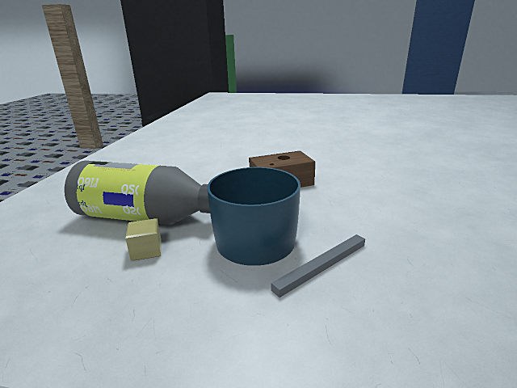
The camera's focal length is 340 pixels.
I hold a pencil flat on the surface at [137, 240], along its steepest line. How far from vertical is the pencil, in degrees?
Approx. 1 degree
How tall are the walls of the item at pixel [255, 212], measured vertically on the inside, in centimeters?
Approx. 5.8 centimetres
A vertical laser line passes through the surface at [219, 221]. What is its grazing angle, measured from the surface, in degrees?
Approx. 2 degrees
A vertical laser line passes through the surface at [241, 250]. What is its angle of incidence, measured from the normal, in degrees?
Approx. 85 degrees
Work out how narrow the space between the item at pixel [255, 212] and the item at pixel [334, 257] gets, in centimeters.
Approx. 2.4 centimetres
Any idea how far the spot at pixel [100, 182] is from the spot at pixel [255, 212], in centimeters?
Approx. 17.6 centimetres
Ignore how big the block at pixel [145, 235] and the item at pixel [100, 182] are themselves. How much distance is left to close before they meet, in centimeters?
Approx. 0.9 centimetres
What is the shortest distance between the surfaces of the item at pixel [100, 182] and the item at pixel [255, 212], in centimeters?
Approx. 0.6 centimetres
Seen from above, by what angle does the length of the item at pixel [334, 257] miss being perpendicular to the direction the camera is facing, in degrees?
Approx. 38 degrees
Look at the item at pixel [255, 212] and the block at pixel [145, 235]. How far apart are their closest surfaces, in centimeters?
Approx. 4.9 centimetres
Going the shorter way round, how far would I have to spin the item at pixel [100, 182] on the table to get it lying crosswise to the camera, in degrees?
Approx. 13 degrees
